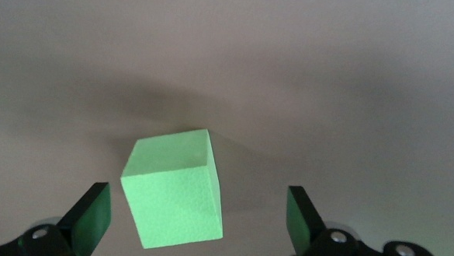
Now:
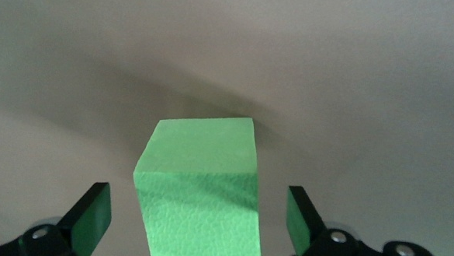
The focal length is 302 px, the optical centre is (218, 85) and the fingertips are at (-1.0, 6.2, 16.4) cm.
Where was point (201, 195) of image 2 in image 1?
[172, 188]
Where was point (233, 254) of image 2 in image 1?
[201, 229]
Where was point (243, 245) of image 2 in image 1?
[207, 221]
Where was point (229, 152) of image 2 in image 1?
[189, 155]
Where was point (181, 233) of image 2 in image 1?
[161, 219]
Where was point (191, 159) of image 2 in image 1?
[162, 163]
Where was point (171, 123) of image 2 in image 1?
[146, 141]
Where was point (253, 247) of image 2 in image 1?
[214, 221]
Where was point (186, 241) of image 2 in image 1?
[166, 225]
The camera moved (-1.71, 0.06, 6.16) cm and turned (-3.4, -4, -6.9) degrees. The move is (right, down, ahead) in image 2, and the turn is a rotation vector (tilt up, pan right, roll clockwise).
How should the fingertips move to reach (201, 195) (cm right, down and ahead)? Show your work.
In image 1: (172, 188)
Lens distortion: small
Corrected for the turn = (172, 188) rotated by (3.4, 4, 6.9) degrees = (183, 163)
Parallax in y = 163 - 195 = -32 px
Pixels from centre = 163 - 85 = 78 px
Depth = (focal length × move down - pixels from centre × move ahead) / parallax = (302 × 0.06 - 78 × 6.16) / (-32) = (18.12 - 480.48) / (-32) = -462.36 / (-32) = 14.4 cm
Right of the camera = (x - centre x) × depth / focal length = (201 - 218) × 14.4 / 302 = -0.8 cm
Down from the camera = (y - centre y) × depth / focal length = (195 - 85) × 14.4 / 302 = 5.2 cm
Offset = (right, down, depth) - fingertips = (-0.8, 5.2, 14.4) - (-1.0, 6.2, 16.4) = (0.2, -1.0, -2.0) cm
Between the fingers? maybe
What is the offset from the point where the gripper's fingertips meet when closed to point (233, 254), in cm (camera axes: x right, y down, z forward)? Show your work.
In image 1: (201, 229)
Lens distortion: small
Corrected for the turn = (201, 229) rotated by (3.4, 4, 6.9) degrees = (207, 205)
Parallax in y = 205 - 254 = -49 px
Pixels from centre = 205 - 85 = 120 px
Depth = (focal length × move down - pixels from centre × move ahead) / parallax = (302 × 0.06 - 120 × 6.16) / (-49) = (18.12 - 739.2) / (-49) = -721.08 / (-49) = 14.7 cm
Right of the camera = (x - centre x) × depth / focal length = (233 - 218) × 14.7 / 302 = 0.7 cm
Down from the camera = (y - centre y) × depth / focal length = (254 - 85) × 14.7 / 302 = 8.2 cm
Offset = (right, down, depth) - fingertips = (0.7, 8.2, 14.7) - (-1.0, 6.2, 16.4) = (1.7, 2.0, -1.7) cm
Between the fingers? no
